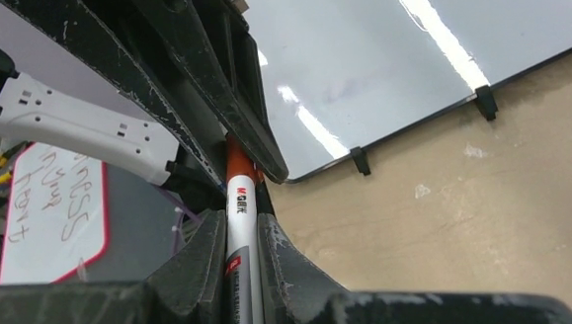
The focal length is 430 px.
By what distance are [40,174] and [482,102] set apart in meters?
0.908

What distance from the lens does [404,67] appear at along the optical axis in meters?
0.498

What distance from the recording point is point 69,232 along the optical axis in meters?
0.780

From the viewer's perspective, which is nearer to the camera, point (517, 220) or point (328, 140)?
point (517, 220)

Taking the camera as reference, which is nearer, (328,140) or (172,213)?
(328,140)

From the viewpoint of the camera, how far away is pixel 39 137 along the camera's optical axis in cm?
43.5

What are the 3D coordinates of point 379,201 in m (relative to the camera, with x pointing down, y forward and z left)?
(0.045, 0.513, -0.108)

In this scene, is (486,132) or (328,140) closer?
(486,132)

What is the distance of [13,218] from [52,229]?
7.02 inches

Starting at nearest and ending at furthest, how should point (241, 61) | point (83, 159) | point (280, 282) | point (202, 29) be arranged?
point (280, 282), point (202, 29), point (241, 61), point (83, 159)

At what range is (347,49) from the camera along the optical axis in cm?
51.7

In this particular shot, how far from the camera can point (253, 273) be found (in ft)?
0.308

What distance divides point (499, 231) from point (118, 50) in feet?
1.333

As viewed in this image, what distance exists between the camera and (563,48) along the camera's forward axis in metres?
0.448

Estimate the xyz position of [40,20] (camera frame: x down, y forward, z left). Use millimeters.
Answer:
(-50, 143, 87)

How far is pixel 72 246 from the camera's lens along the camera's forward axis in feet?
2.485

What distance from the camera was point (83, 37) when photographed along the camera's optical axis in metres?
0.149

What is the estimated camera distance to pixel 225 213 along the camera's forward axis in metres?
0.133

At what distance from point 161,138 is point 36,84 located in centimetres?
14.4

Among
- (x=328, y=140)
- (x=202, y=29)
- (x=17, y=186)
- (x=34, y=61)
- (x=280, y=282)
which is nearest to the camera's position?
(x=280, y=282)

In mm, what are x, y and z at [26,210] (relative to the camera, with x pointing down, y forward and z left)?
(108, 899, 573)

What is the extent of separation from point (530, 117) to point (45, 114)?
20.03 inches

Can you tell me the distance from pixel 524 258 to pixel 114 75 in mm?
404
